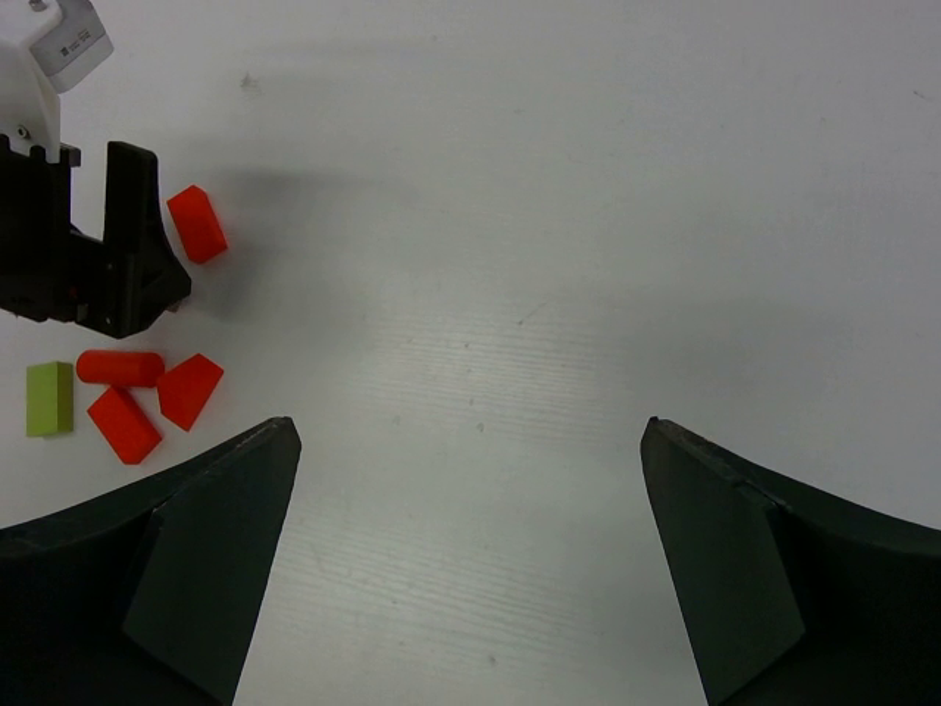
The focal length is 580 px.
Along its longest axis, the red cylinder seen at [122, 368] measures 56 millimetres.
The lime-green block seen at [50, 378] has a depth from the camera of 399 millimetres.
The physical width of the red block seen at [115, 412] comes out to 29 millimetres.
